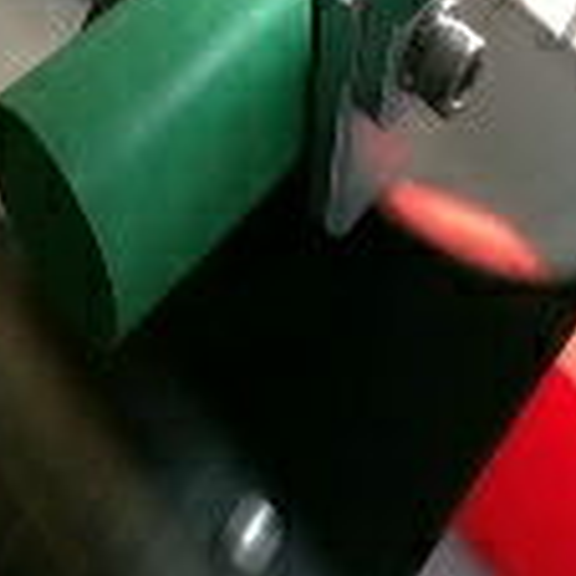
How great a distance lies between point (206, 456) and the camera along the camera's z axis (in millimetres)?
157

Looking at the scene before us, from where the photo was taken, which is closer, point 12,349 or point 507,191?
point 12,349

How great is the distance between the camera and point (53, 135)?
0.101 metres

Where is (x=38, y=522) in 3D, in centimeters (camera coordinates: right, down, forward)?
(-3.6, 2.5, 11.3)

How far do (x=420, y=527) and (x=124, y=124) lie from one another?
84 mm

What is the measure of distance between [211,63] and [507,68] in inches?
20.05

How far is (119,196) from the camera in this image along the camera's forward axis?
10.4 cm

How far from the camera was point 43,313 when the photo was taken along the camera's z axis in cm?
15.2

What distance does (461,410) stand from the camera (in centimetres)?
14.9

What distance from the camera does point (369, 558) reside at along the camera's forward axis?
0.157 m

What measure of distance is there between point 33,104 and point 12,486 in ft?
0.139

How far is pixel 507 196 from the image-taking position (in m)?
0.570

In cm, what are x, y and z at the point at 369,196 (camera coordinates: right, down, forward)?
(1.4, -1.2, 13.6)

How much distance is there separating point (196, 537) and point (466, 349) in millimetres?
55

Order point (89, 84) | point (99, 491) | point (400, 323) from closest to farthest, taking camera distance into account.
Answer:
point (89, 84) < point (99, 491) < point (400, 323)

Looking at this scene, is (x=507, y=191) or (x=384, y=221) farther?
(x=507, y=191)

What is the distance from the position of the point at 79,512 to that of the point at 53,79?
50mm

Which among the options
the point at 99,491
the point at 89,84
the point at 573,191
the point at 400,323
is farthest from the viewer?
the point at 573,191

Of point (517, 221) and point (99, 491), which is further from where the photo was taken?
point (517, 221)

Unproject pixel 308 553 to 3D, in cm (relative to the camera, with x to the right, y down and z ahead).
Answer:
(0.4, 3.9, 16.0)

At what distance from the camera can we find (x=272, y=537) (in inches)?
5.49

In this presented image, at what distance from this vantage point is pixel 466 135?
58.5 cm

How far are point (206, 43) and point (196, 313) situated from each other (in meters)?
0.068
